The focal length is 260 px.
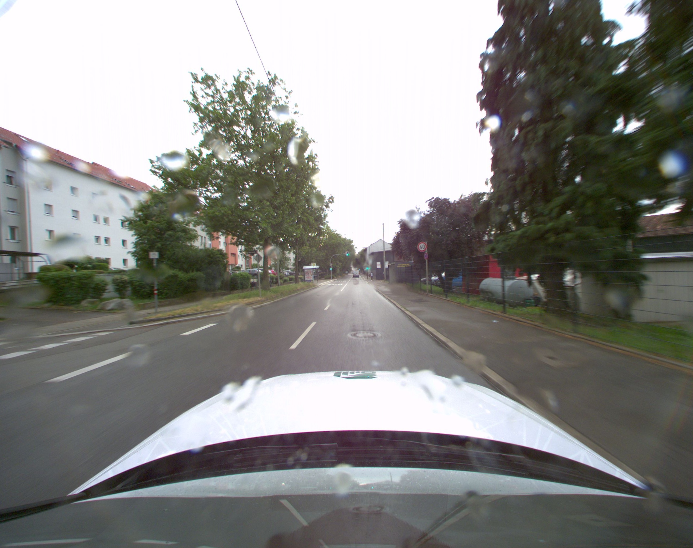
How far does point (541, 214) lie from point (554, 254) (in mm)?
1323

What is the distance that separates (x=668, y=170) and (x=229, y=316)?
38.2ft

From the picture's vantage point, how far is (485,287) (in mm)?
13453

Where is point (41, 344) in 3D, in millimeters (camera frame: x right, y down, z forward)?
(-8250, 1888, 6911)

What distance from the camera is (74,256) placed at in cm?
3001

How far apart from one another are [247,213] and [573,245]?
1372 cm

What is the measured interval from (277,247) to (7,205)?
26362 mm

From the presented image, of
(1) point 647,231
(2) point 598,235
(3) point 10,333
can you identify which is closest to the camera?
(2) point 598,235

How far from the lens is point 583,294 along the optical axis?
9.48 m

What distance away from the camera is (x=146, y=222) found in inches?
814

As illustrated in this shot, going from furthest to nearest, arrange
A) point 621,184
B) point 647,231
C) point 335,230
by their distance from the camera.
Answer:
point 335,230 → point 647,231 → point 621,184

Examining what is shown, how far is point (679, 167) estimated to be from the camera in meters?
3.57

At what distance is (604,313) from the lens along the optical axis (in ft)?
28.2

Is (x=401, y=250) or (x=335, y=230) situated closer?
(x=401, y=250)

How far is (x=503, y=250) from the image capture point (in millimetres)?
7974

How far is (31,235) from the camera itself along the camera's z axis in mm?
26092

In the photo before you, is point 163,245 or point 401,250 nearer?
point 401,250

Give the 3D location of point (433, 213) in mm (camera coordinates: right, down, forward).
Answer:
(5409, -3797, 17048)

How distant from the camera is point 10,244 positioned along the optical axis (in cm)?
2491

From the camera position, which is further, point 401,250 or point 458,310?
point 401,250

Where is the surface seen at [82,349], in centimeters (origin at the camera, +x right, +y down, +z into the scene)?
(-615, 174, 593)

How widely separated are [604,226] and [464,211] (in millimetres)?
8153

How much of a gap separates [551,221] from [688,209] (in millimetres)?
2404
